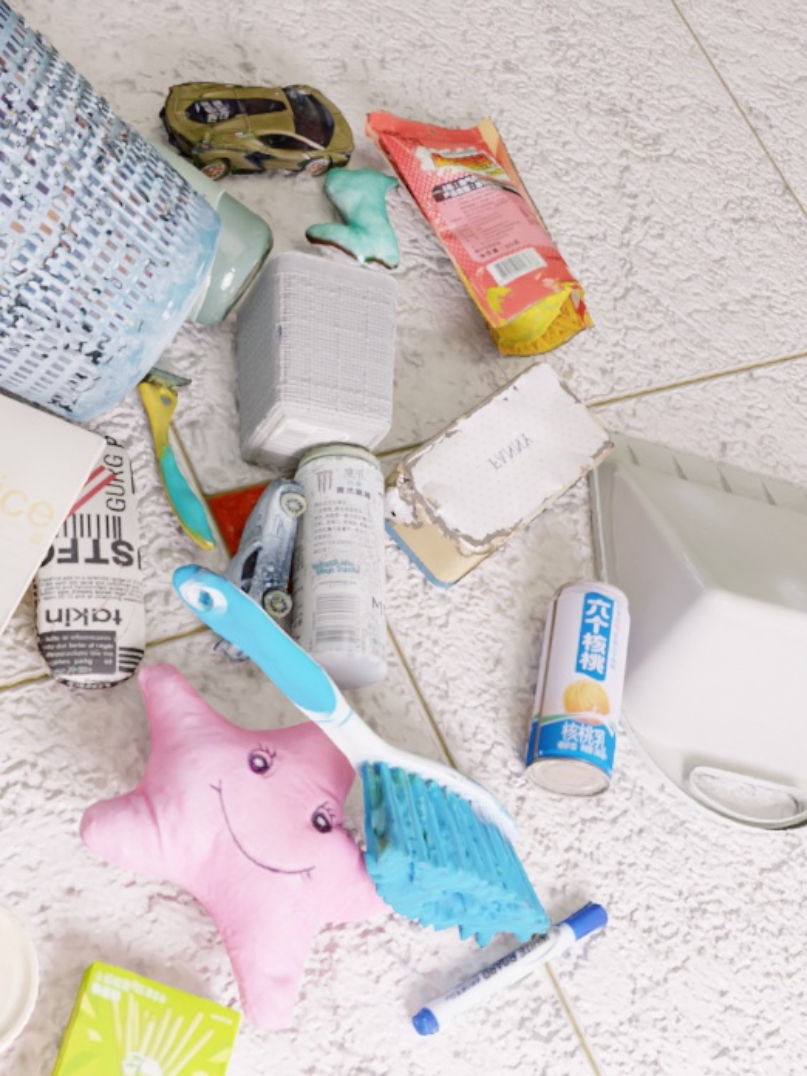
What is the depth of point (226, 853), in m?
0.742
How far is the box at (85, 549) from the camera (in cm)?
82.6
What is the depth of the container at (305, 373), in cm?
92.1
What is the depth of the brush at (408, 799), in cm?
75.3
